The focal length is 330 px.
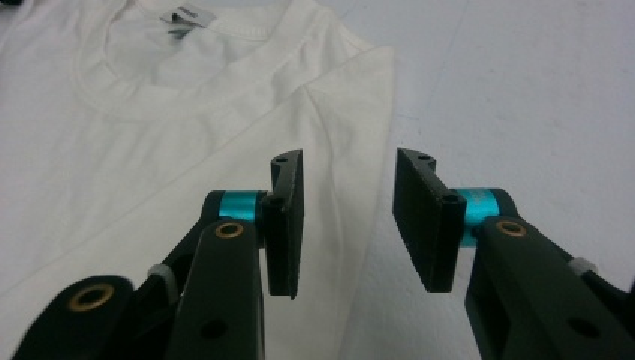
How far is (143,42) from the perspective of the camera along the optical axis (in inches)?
9.30

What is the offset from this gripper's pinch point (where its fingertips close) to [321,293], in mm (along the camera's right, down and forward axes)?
(-7, 35, 7)

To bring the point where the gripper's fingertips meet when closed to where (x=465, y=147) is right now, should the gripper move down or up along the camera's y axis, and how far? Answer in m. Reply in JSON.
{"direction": "up", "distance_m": 0.021}

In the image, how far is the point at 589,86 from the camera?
155 mm

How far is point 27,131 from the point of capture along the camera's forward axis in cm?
20.2

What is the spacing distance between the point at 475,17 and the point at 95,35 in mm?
278

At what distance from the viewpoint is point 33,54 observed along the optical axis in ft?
0.835

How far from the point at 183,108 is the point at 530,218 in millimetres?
181

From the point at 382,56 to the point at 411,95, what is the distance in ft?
0.111

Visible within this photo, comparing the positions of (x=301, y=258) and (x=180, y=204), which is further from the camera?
(x=180, y=204)

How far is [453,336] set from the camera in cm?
10.5

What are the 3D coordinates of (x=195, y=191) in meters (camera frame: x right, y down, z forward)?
(-0.058, 0.006, 0.155)

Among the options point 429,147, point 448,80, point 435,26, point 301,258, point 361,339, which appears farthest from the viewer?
point 435,26

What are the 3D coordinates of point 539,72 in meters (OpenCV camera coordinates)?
(0.113, -0.054, 0.164)

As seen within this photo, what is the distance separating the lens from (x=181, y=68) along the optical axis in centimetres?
21.1

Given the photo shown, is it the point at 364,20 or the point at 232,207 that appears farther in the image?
the point at 364,20

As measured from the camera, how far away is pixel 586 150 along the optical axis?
136 mm

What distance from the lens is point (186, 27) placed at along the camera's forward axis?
238 mm

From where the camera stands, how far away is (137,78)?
0.212m

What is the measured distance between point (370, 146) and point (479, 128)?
0.052 m

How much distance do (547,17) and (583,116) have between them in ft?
0.250

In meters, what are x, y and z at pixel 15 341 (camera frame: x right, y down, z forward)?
(-0.109, 0.058, 0.118)

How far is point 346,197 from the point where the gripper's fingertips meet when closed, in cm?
2.7

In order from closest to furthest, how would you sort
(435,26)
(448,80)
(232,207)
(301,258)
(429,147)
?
(232,207) < (301,258) < (429,147) < (448,80) < (435,26)

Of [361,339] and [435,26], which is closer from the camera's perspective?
[361,339]

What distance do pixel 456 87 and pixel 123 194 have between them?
177 millimetres

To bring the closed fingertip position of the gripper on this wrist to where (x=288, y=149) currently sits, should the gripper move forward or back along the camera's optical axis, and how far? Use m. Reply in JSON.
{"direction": "forward", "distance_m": 0.047}
